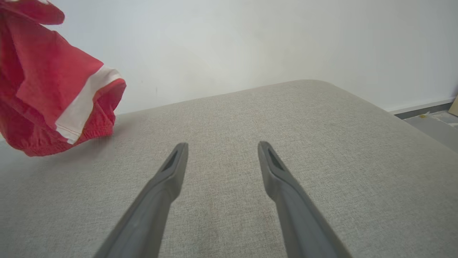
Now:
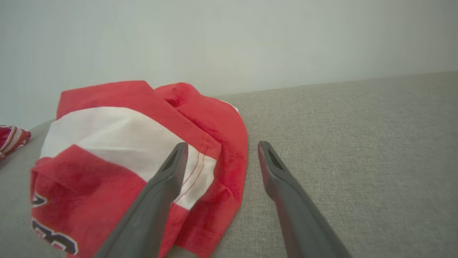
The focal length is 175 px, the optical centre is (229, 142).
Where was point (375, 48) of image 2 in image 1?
[247, 72]
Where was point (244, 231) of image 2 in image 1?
[135, 166]
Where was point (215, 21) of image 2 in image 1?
[133, 56]
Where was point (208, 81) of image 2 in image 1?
[133, 101]
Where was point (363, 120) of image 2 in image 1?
[216, 110]
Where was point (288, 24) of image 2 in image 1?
[187, 58]
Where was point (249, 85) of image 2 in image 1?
[168, 102]
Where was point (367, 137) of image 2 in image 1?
[213, 118]
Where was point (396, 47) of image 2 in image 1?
[260, 71]
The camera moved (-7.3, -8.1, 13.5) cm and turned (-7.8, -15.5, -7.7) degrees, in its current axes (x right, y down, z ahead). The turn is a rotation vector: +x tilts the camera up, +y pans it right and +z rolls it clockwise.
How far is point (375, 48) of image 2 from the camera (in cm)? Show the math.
Match in image 1: (247, 72)
Lens distortion: too large to triangulate
Depth: about 36.2 cm
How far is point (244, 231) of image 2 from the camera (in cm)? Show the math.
Match in image 1: (135, 166)
Lens distortion: small
Without the rotation = (135, 166) rotated by (7.8, 15.5, 7.7) degrees = (189, 132)
Parallax in y = 132 - 231 = -99 px
Pixels from centre = 132 - 142 = -10 px
Depth = (focal length * move down - pixels from centre * move ahead) / parallax = (175 * (-8.1) - (-10) * 13.5) / (-99) = (-1417.5 - (-135)) / (-99) = -1282.5 / (-99) = 13.0 cm
